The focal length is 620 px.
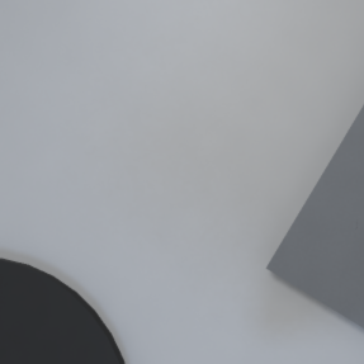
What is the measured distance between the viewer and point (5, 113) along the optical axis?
0.193m

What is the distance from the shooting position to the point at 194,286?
0.177m

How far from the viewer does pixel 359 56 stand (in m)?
0.171

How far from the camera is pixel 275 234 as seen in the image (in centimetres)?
17.3

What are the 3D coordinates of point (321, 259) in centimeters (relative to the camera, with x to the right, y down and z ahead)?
(3.7, 2.1, 16.3)

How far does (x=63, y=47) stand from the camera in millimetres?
191

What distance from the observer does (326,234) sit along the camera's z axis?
163 millimetres

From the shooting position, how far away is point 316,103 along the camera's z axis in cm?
17.3

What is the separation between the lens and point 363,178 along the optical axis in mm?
162

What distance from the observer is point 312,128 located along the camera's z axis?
17.3 cm
